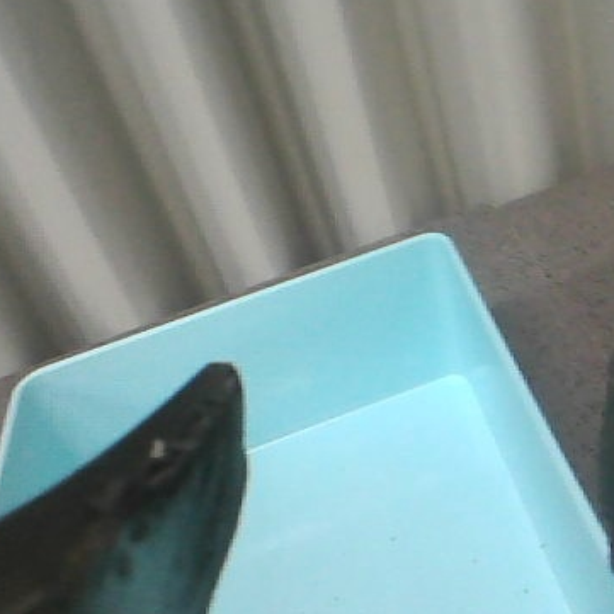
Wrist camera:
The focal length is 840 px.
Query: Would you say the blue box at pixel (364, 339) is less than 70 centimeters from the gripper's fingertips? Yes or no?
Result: Yes
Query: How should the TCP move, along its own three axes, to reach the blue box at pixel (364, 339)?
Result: Left: 2.4 centimeters, down: 16.3 centimeters and forward: 33.2 centimeters
